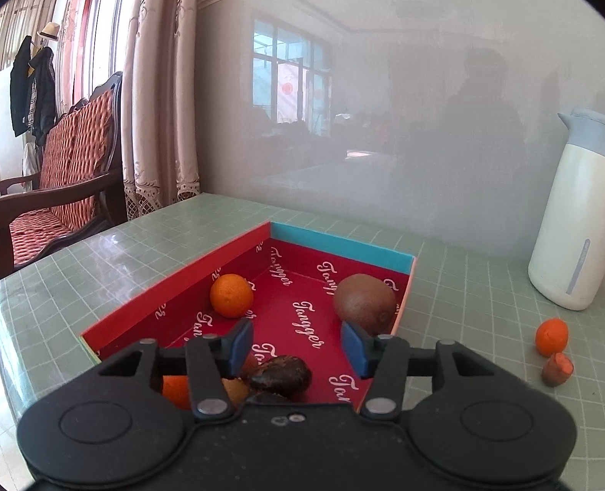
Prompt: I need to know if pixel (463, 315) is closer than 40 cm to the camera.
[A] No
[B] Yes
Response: [B] Yes

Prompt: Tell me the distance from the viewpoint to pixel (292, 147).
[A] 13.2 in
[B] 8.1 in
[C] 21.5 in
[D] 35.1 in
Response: [C] 21.5 in

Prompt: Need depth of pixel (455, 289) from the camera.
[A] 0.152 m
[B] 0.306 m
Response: [B] 0.306 m

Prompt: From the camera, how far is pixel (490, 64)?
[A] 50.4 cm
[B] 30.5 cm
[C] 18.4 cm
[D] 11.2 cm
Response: [B] 30.5 cm

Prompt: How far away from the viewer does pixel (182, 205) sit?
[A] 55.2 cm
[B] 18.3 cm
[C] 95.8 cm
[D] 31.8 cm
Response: [A] 55.2 cm

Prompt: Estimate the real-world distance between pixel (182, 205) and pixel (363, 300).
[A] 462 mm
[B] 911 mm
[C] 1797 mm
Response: [A] 462 mm

